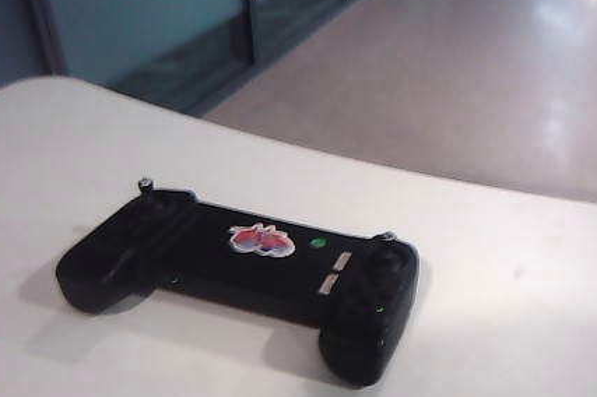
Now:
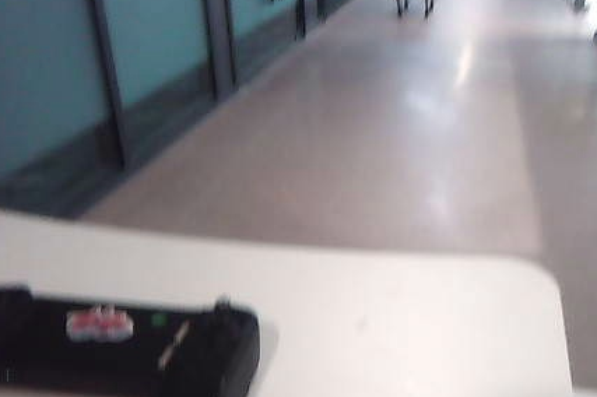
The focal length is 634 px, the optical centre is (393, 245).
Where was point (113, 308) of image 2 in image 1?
[274, 224]
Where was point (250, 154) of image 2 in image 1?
[374, 60]
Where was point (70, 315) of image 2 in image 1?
[235, 228]
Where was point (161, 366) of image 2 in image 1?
[321, 294]
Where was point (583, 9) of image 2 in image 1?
out of view
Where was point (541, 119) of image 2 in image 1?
out of view
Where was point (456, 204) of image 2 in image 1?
[584, 134]
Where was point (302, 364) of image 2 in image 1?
[457, 307]
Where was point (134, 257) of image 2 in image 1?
[287, 170]
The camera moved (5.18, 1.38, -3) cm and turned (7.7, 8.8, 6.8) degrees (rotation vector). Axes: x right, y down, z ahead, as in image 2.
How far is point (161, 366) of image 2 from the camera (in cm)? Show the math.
Same point in image 1: (321, 294)
Lens distortion: small
Without the rotation = (321, 294) rotated by (-7.7, -8.8, -6.8) degrees = (229, 399)
Disparity in x = 229 - 161 = 68 px
Pixels from centre = 229 - 393 = -164 px
Depth = (focal length · move right - pixels from centre · move ahead) / disparity = (634 · 5.18 - (-164) · (-3)) / 68 = (3284.12 - 492) / 68 = 2792.12 / 68 = 41.1 cm
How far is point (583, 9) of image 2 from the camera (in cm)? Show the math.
Same point in image 1: out of view, so can't triangulate
Depth ≈ 592.3 cm
